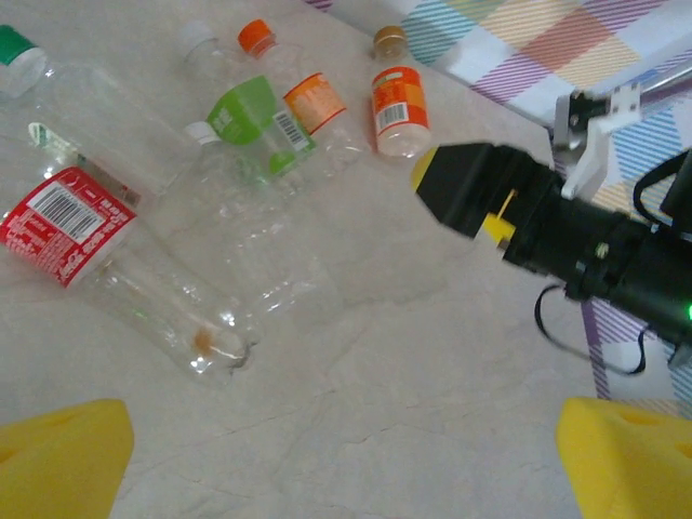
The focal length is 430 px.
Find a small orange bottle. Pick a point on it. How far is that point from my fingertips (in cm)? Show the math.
Where the fingertips would meet: pixel (343, 421), depth ~ 9.3 cm
Small orange bottle: pixel (402, 129), depth ~ 44.3 cm
Ahead = object depth - fingertip depth = 44.3 - 9.3 = 35.0 cm
Right of the fingertips ~ 6.5 cm
Down from the fingertips ~ -17.3 cm
Distance = sqrt(ahead**2 + right**2 + down**2) = sqrt(35.0**2 + 6.5**2 + (-17.3)**2) = 39.6 cm
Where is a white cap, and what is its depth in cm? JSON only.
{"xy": [200, 130], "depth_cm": 33.2}
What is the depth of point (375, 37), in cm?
50.3
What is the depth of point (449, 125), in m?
0.581
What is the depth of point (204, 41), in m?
0.336
